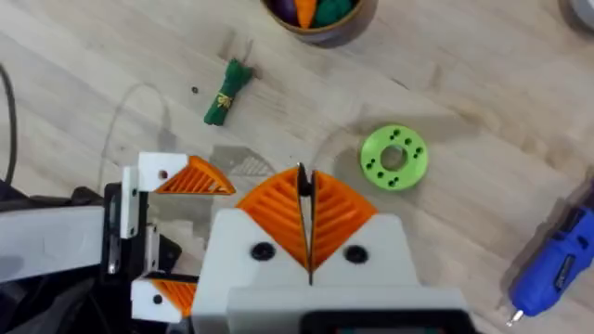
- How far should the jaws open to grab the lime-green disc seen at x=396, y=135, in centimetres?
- 8.8 centimetres
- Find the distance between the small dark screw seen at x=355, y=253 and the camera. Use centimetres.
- 12.1 centimetres
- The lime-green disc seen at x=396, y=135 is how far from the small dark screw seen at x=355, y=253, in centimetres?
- 36.7 centimetres
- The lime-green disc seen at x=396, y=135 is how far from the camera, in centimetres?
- 46.4 centimetres
